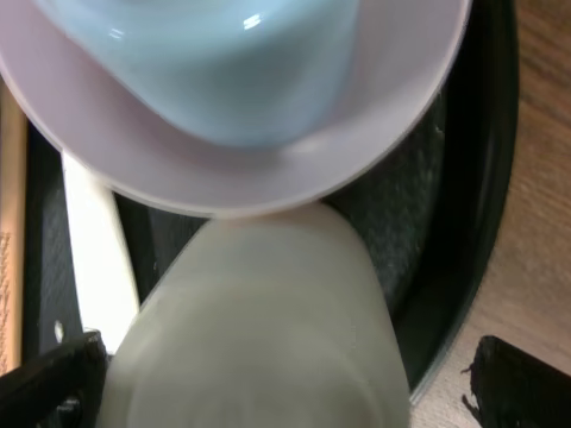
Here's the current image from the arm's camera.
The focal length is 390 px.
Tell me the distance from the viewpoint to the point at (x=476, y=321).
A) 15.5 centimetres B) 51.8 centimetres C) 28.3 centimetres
A

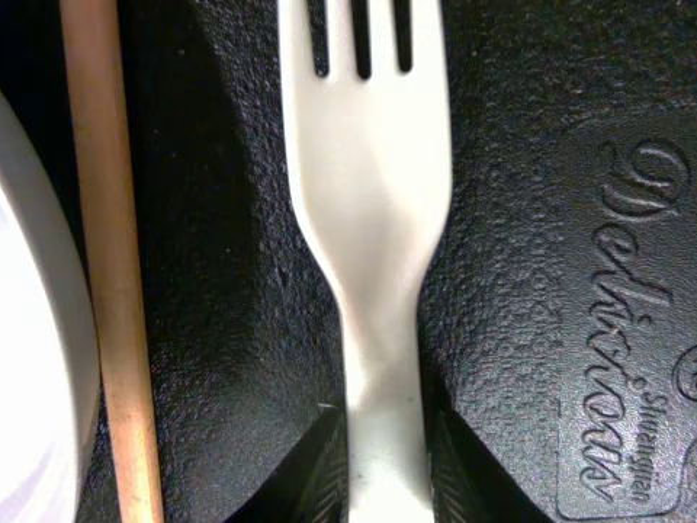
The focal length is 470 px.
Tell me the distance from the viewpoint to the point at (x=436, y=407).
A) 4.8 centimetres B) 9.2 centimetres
B

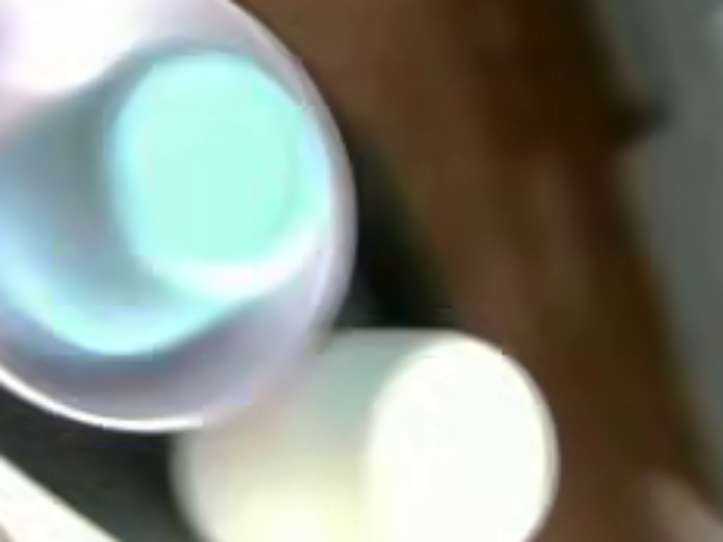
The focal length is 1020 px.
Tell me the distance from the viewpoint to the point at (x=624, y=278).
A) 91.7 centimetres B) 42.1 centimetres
B

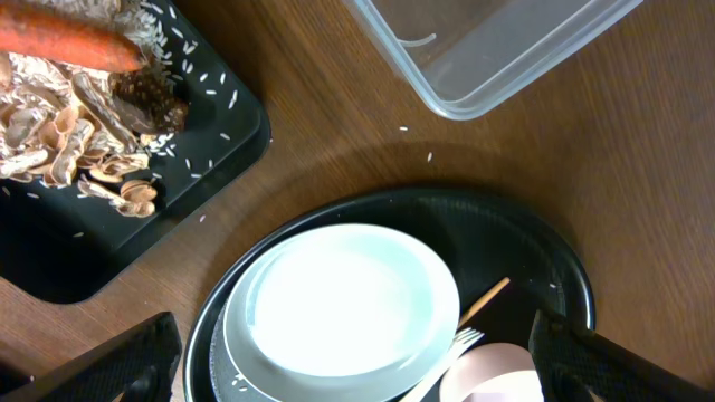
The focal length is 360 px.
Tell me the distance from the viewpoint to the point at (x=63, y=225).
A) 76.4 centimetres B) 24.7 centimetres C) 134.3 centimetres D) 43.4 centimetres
B

